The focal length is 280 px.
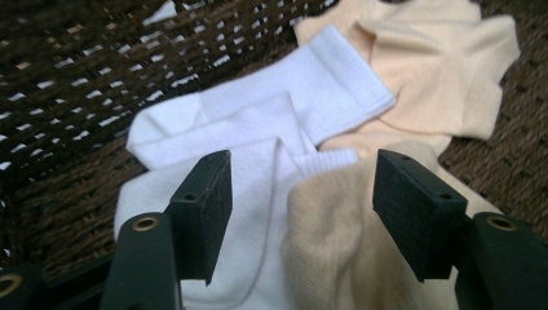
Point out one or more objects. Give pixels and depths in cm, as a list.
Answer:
- white sock (259,123): 14.8 cm
- beige sock (336,258): 10.4 cm

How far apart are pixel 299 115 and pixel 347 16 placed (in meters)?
0.088

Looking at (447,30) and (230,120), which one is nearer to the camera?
(230,120)

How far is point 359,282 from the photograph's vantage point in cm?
10.8

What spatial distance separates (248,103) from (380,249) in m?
0.113

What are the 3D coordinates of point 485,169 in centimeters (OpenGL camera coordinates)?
(11.7, -0.8, -15.5)

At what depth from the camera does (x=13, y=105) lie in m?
0.139

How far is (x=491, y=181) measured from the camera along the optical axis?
0.151m

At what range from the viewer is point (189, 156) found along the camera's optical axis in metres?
0.150

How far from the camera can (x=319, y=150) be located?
16.2 cm

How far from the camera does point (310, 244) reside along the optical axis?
105 millimetres

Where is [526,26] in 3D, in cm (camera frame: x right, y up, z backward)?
(17.7, 9.0, -19.6)

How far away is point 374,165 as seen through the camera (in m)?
0.127

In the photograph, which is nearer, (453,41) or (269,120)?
(269,120)

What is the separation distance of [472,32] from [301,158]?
136mm

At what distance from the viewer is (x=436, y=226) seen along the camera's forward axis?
0.068 metres
